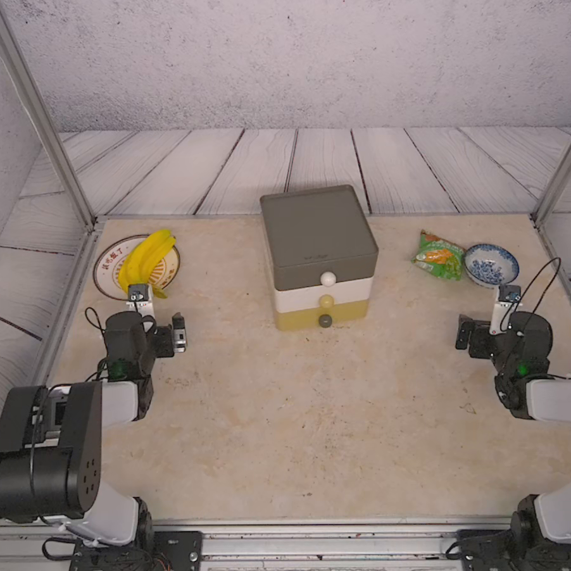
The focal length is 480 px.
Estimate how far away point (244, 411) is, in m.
0.912
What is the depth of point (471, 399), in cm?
92.2
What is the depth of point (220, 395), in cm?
92.8
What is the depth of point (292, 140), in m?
1.105
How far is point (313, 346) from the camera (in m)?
1.000
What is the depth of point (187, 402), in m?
0.928
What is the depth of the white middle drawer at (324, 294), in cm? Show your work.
Actual size ≈ 20.1 cm
Endpoints: (274, 301), (375, 288)
Apparent size = √((375 − 274)² + (301 − 288)²) = 102 px
Depth = focal length × actual size / apparent size = 480 × 20.1 / 102 = 94.6 cm
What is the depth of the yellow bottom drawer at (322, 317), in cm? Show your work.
Actual size ≈ 19.5 cm
Endpoints: (277, 323), (368, 311)
Apparent size = √((368 − 277)² + (323 − 311)²) = 92 px
Depth = focal length × actual size / apparent size = 480 × 19.5 / 92 = 101.7 cm
